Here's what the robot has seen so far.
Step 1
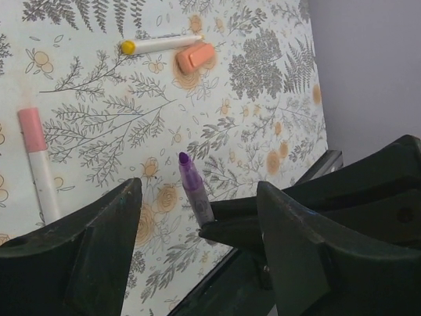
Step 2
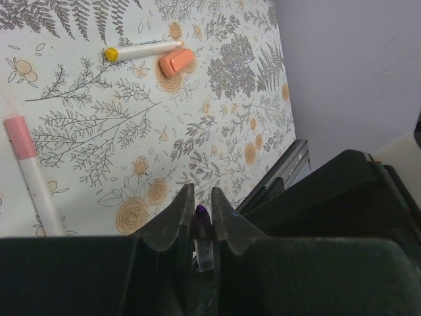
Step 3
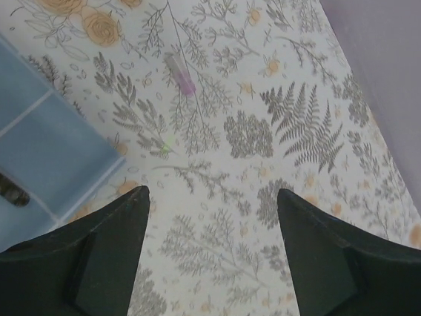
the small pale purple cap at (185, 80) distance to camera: 285 millimetres
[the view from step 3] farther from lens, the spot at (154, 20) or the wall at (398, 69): the wall at (398, 69)
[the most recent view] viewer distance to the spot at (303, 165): 372 millimetres
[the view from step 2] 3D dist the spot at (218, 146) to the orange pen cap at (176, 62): 142 millimetres
